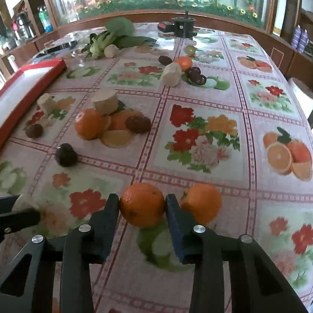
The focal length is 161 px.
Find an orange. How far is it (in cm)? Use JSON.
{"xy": [142, 204], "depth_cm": 10.8}
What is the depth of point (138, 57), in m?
0.290
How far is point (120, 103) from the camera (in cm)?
21.6
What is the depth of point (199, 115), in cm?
19.1
